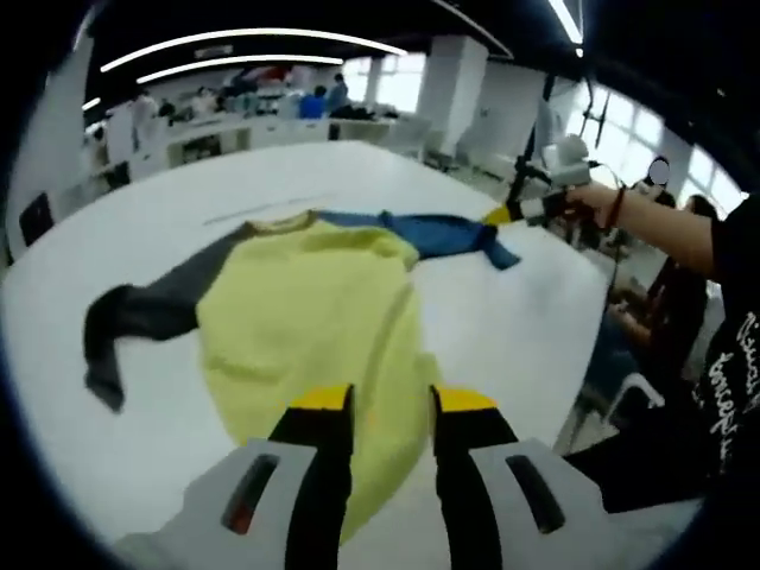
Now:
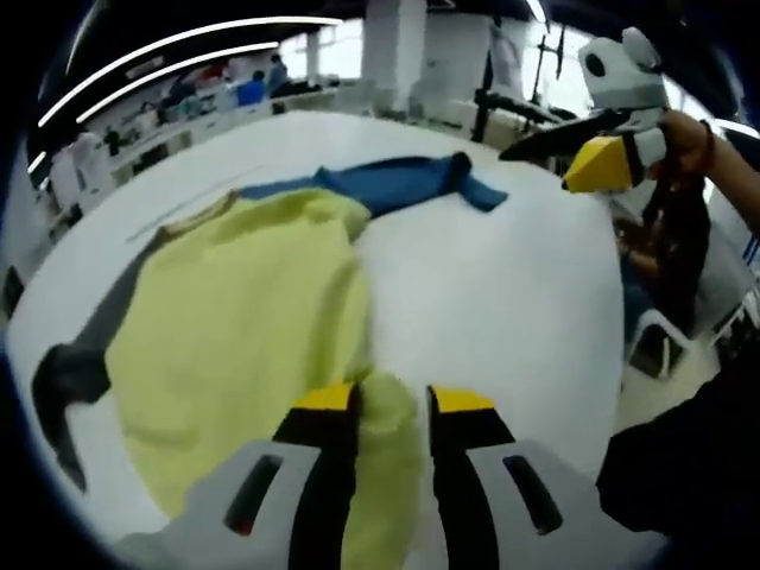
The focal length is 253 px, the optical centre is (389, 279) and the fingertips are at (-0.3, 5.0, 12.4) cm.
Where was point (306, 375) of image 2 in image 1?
[368, 369]
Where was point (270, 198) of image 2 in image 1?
[350, 229]
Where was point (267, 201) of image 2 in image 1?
[348, 230]
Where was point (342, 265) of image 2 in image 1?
[401, 295]
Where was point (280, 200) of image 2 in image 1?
[358, 232]
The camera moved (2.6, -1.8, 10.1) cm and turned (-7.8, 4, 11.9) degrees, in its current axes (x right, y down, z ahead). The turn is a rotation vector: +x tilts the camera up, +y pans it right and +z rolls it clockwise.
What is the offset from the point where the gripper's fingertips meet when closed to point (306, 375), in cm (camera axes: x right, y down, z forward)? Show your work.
In image 1: (368, 369)
Lens distortion: too large to triangulate
Estimated depth ≈ 13.0 cm
Right of the camera ≈ -4.7 cm
Down from the camera ≈ 5.4 cm
From the fingertips = (right, down, depth) - fingertips = (-4.7, 5.4, 13.0) - (-0.3, 5.0, 12.4) = (-4.4, 0.4, 0.6) cm
Between the fingers? maybe
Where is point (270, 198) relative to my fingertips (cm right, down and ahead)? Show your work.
In image 1: (350, 229)
Lens distortion: too large to triangulate
Estimated depth ≈ 23.9 cm
Right of the camera ≈ -12.8 cm
Down from the camera ≈ -8.6 cm
From the fingertips = (right, down, depth) - fingertips = (-12.8, -8.6, 23.9) - (-0.3, 5.0, 12.4) = (-12.5, -13.6, 11.5) cm
Between the fingers? no
